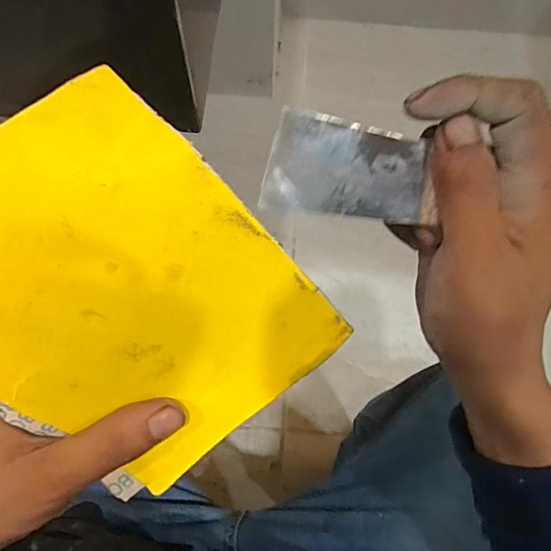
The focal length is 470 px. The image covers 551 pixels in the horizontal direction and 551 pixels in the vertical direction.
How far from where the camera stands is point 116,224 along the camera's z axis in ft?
0.580

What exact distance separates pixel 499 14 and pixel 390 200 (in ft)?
3.641

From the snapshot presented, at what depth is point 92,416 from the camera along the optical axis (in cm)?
20.5

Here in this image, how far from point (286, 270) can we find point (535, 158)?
0.354 feet

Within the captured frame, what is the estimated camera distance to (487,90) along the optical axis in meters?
0.176

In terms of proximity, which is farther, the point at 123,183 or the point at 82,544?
the point at 82,544

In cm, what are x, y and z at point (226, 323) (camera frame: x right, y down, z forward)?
(-2.2, 2.1, 20.5)

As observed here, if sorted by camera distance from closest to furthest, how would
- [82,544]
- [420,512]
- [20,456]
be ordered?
[20,456], [82,544], [420,512]

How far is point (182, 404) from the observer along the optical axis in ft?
0.705

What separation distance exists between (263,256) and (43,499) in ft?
0.445

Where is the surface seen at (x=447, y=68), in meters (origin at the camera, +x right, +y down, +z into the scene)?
(0.408, -0.491, 1.110)

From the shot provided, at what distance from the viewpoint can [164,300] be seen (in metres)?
0.192

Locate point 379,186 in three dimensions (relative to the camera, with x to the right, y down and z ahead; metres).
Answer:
(0.044, -0.037, 0.197)

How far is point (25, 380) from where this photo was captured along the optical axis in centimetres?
19.1

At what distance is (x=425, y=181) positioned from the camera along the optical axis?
20.0cm

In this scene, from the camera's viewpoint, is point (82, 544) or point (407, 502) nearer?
point (82, 544)

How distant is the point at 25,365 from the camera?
18.8cm

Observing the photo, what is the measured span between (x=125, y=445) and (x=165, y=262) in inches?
3.24

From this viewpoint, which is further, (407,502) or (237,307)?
(407,502)

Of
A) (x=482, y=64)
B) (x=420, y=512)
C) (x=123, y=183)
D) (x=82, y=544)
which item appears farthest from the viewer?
(x=482, y=64)

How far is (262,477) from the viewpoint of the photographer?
79.7cm

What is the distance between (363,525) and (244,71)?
3.413 feet

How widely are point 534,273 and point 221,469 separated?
0.692m
